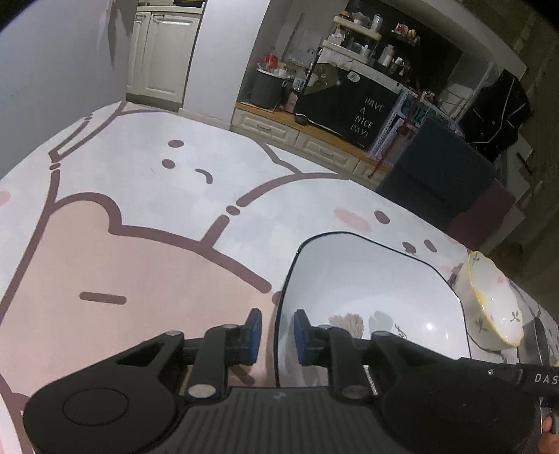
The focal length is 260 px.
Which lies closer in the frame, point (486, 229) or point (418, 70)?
point (418, 70)

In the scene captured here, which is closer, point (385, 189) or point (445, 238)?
point (445, 238)

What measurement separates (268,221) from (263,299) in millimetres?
86

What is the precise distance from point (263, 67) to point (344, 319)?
73.89 inches

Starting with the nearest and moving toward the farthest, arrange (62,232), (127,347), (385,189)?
(127,347) → (62,232) → (385,189)

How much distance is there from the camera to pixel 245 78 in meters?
1.51

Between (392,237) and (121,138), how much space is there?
1.213 ft

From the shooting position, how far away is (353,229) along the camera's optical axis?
0.29 metres

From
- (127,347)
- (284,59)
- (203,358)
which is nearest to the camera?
(203,358)

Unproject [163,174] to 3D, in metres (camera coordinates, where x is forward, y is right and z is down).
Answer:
(0.247, -0.121, -0.085)

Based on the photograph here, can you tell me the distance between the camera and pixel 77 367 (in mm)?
119

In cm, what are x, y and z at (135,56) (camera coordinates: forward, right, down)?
(139.9, -115.8, -160.6)

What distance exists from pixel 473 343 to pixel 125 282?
379 mm

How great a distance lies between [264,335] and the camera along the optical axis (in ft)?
0.59

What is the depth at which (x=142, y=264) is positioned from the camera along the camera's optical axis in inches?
7.13

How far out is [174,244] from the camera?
0.662 feet

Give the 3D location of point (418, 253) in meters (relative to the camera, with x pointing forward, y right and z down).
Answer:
(0.313, 0.185, -0.003)

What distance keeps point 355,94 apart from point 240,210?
1714 millimetres

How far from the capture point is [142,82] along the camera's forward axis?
1.59m

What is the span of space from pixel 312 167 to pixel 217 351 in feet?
1.03

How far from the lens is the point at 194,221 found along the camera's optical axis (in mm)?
224

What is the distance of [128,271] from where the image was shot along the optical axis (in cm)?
17.4

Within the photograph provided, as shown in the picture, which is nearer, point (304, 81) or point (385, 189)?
point (385, 189)
